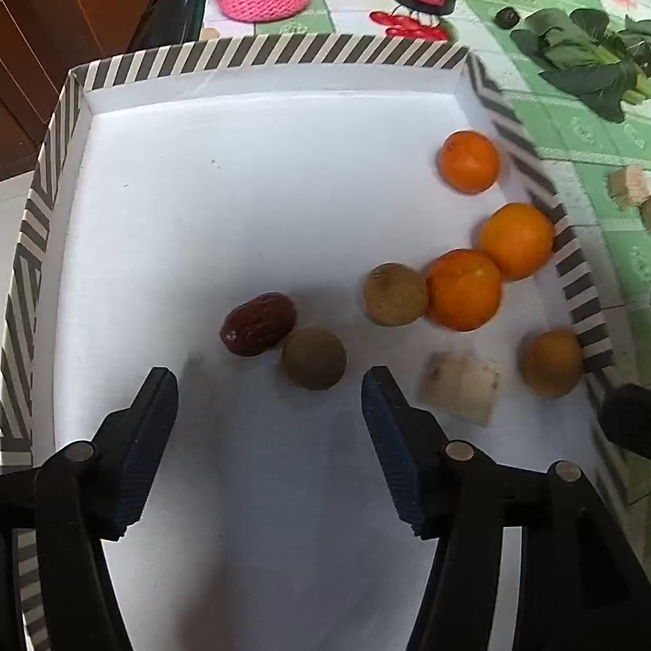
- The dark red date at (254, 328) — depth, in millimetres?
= 135
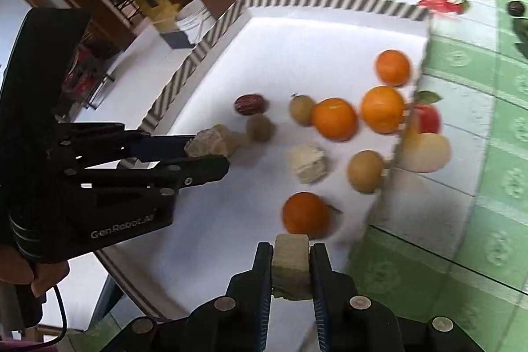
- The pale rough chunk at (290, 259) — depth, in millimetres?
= 110
